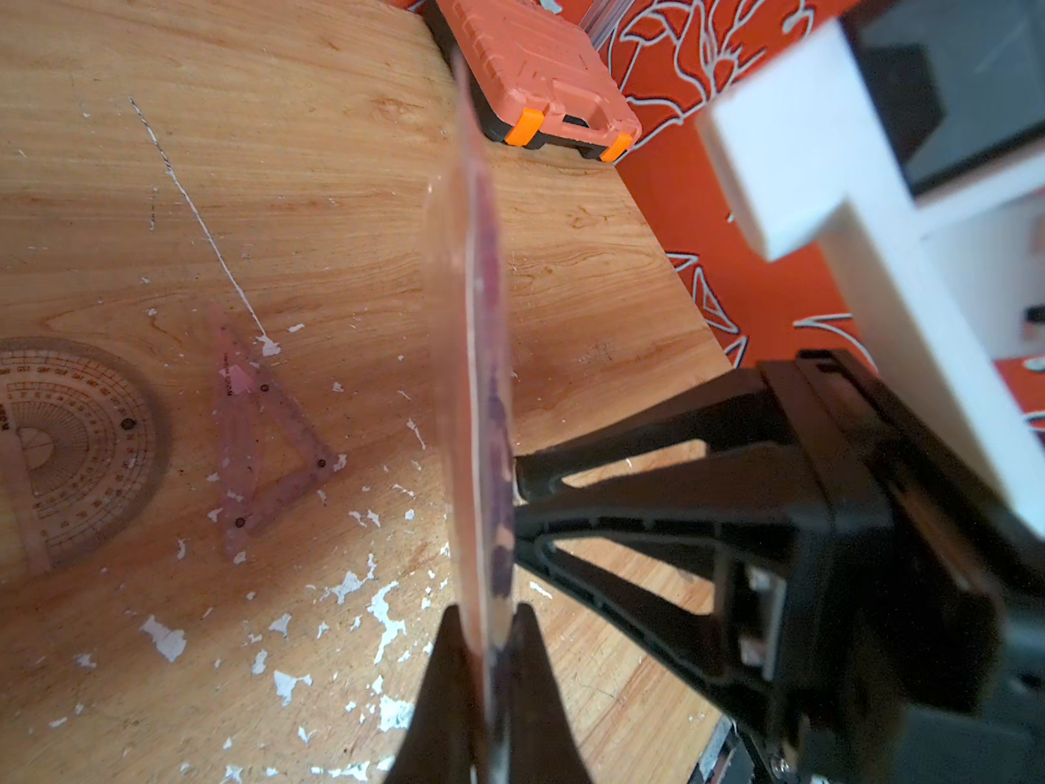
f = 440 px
(1) How long would the protractor at (77, 409) be if I held it up to a ruler? Round it.
Solution: 4 in.
